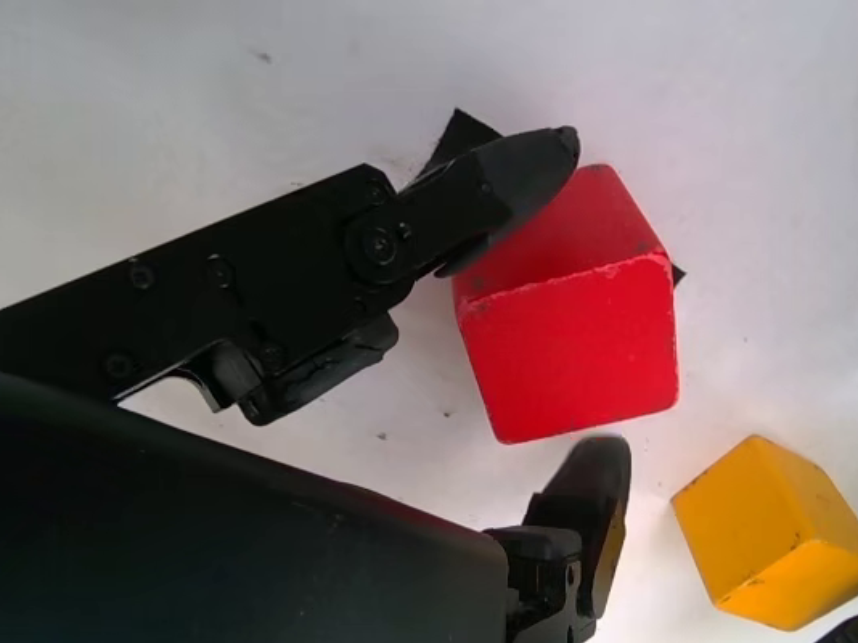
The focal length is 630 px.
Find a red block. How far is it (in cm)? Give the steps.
Pixel: (564, 312)
Edges: (459, 328), (670, 277)
Size in the image = √((670 - 459)² + (328 - 277)²) = 217 px
Physical size ≈ 4.5 cm
Depth = focal length × physical size / size in the image = 630 × 4.5 / 217 = 13.1 cm
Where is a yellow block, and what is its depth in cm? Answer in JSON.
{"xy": [783, 553], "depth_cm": 21.0}
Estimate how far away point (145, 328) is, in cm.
7.4
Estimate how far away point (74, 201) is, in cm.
16.2
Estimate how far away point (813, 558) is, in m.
0.21
